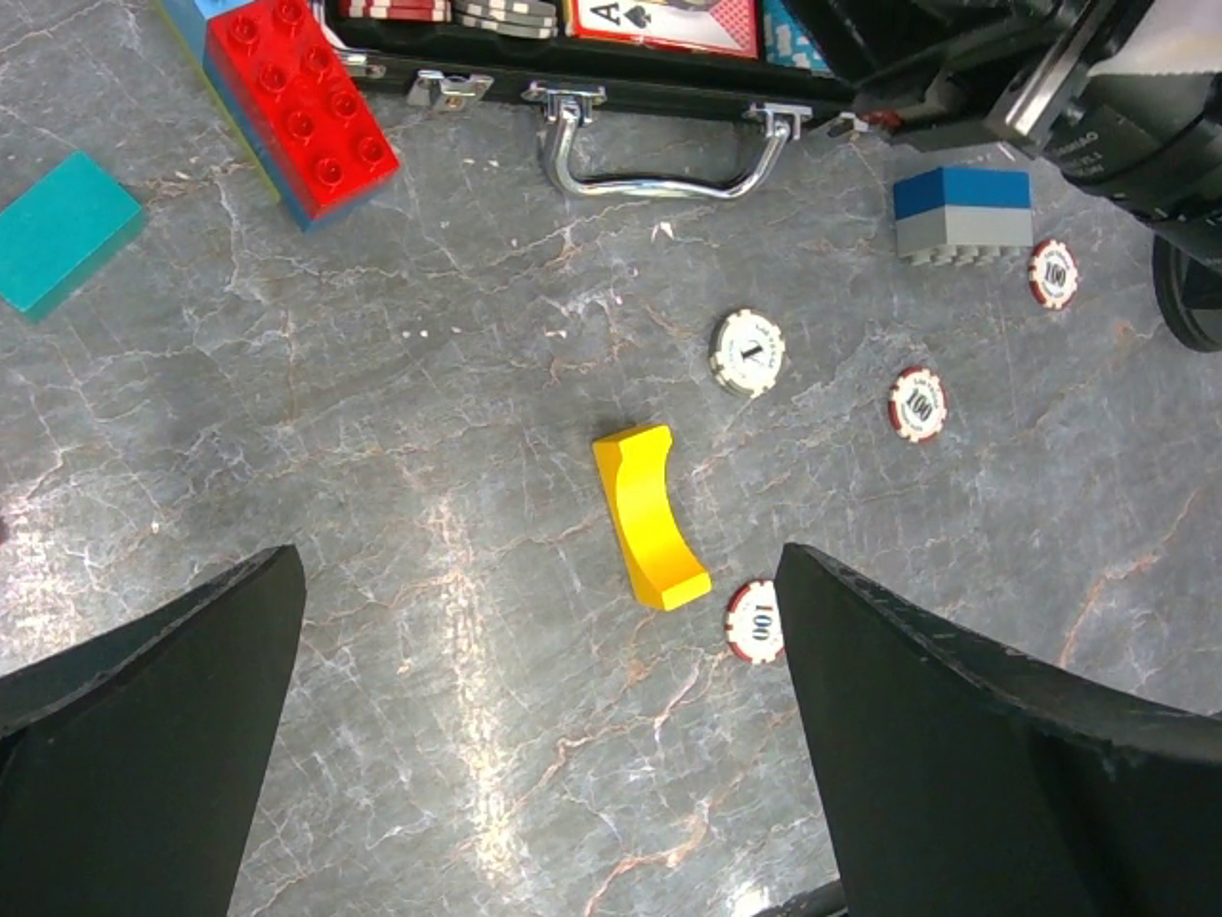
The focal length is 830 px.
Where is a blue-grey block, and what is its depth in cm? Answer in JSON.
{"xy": [949, 234], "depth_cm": 40.5}
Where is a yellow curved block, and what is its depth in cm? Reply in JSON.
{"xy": [669, 577], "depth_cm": 35.4}
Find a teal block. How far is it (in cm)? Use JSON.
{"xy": [62, 230], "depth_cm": 25.6}
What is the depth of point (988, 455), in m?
0.46
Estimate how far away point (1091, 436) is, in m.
0.50
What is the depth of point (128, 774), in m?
0.09
